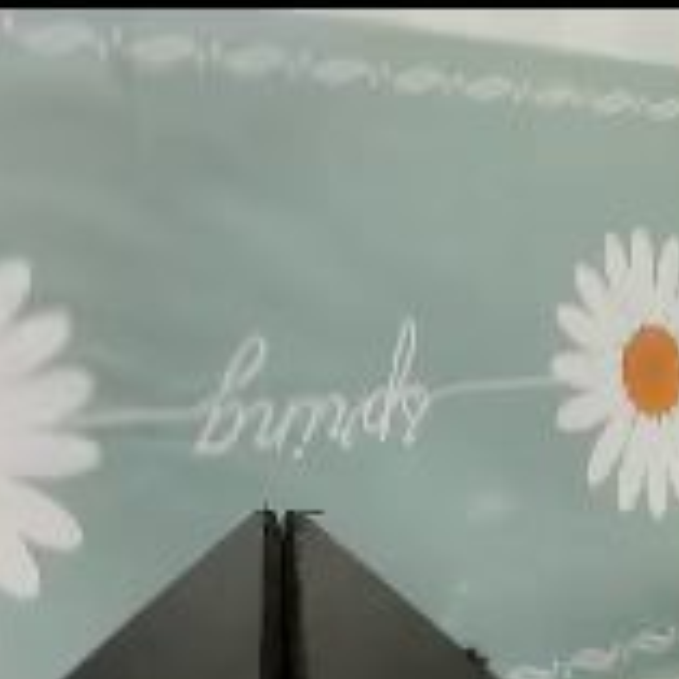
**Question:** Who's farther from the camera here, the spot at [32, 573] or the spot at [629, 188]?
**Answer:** the spot at [629, 188]

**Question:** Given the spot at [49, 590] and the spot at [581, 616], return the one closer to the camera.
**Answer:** the spot at [49, 590]

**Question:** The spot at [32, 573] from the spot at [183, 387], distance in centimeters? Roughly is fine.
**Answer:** approximately 8 cm

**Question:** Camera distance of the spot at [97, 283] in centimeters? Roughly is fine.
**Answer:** approximately 33 cm

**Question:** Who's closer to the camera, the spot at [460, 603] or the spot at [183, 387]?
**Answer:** the spot at [183, 387]

